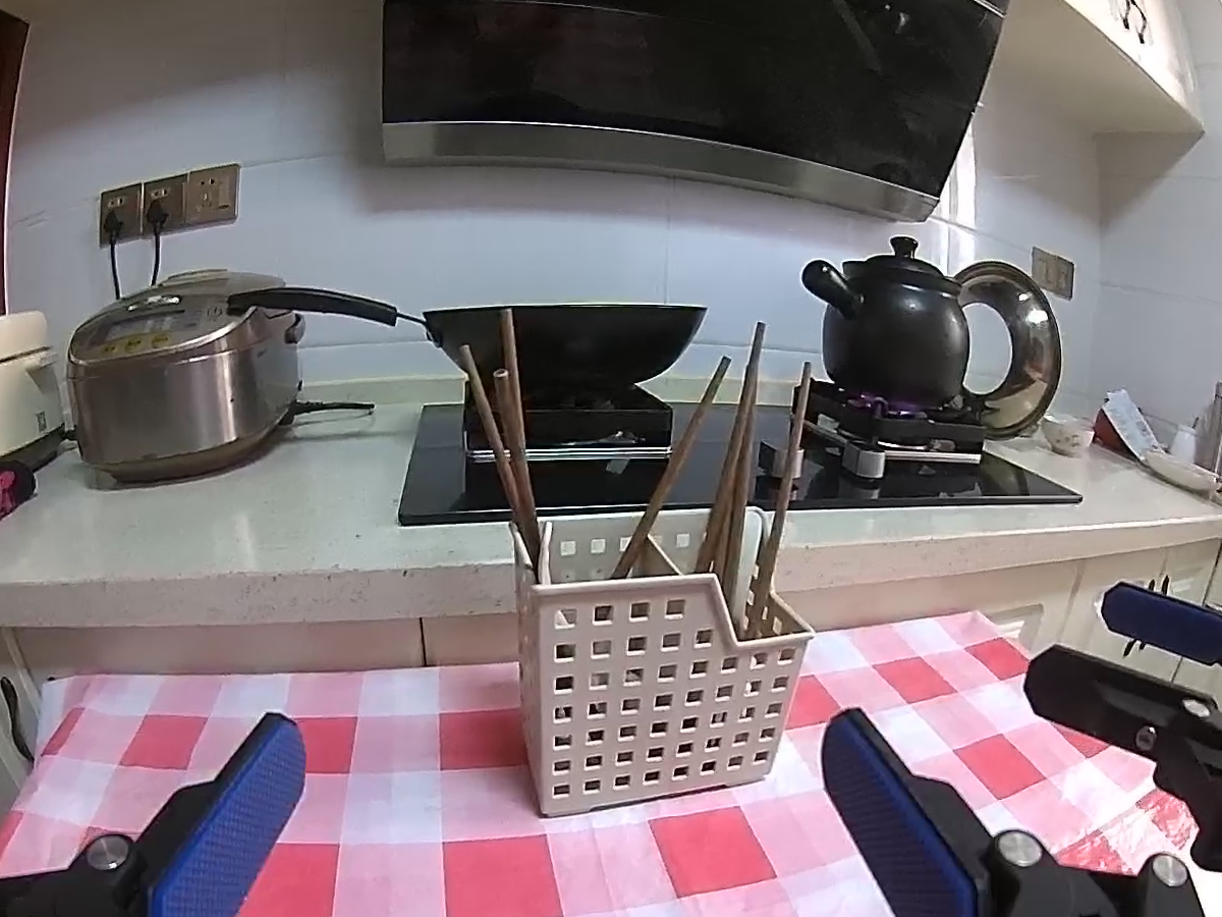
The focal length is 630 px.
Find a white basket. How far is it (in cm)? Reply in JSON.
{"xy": [648, 698], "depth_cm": 30.0}
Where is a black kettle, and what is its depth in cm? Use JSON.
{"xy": [897, 325], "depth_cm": 65.3}
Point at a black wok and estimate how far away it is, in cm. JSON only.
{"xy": [568, 348], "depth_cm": 57.4}
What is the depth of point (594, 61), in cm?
63.6
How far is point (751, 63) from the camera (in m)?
0.64
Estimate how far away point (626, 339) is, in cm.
56.5
